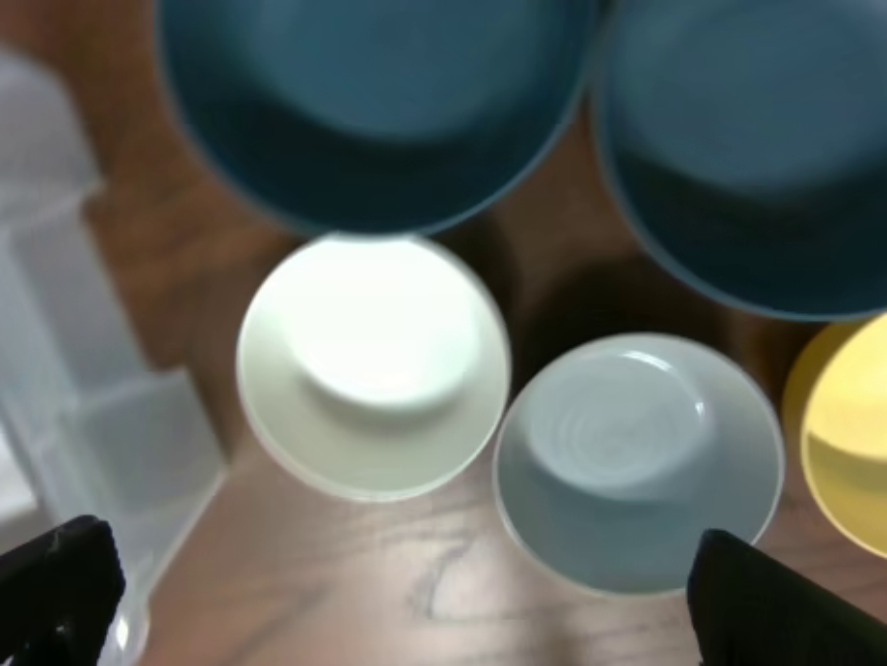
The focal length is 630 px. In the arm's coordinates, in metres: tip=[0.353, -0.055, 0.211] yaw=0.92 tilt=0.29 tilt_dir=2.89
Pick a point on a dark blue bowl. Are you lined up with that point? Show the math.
Dark blue bowl: pixel (808, 119)
Going straight down, the gripper lands at: (449, 348)
Gap right in the picture ~ 0.156 m
Gap up in the picture ~ 0.107 m
Picture right, in the arm's axes = (cos(yaw), sin(yaw)) = (cos(0.92), sin(0.92)) = (0.606, 0.796)
Picture up, in the arm's axes = (-sin(yaw), cos(yaw)) = (-0.796, 0.606)
Move = gap right * picture right + gap up * picture up = 0.156 * (0.606, 0.796) + 0.107 * (-0.796, 0.606) = (0.009, 0.189) m
Target = tip + move = (0.353, -0.055) + (0.009, 0.189) = (0.362, 0.134) m
Length of the move = sqrt(0.009**2 + 0.189**2) = 0.189 m
Lined up (within 0.02 m)? 0.189 >= 0.02, so no
